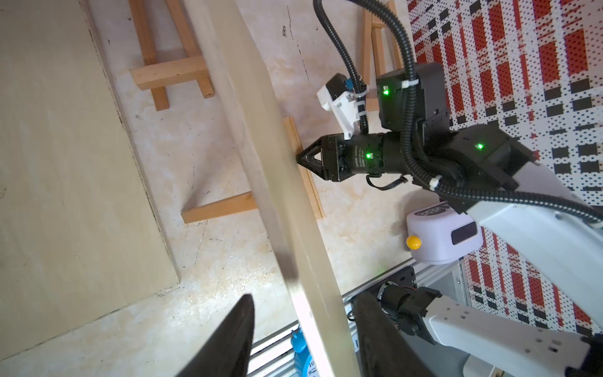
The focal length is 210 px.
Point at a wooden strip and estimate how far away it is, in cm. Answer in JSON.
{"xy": [162, 104], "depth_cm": 34.3}
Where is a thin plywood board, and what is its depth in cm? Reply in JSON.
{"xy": [84, 257], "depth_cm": 30.4}
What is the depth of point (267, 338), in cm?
42.1
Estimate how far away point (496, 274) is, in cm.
57.6
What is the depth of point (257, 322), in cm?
41.5
